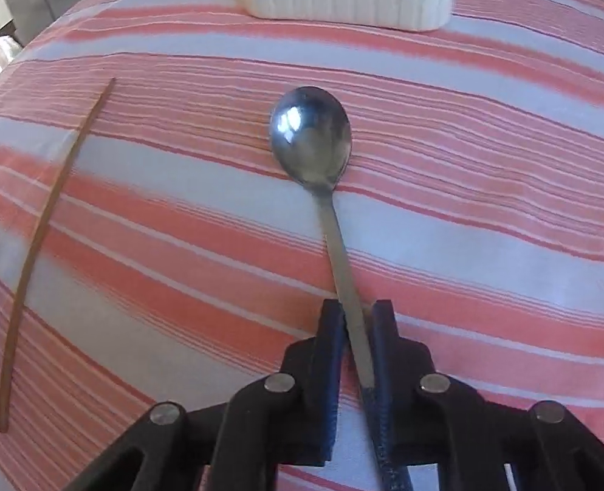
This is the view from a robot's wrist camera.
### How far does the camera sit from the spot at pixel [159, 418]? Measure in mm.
69 mm

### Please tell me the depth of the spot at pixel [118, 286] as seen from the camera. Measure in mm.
148 mm

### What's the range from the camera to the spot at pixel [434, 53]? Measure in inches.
7.7 in

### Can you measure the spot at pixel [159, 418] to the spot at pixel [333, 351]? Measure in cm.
4.7 cm

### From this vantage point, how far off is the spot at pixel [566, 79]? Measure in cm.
17.5 cm

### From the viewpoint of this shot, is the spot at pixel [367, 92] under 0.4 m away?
yep

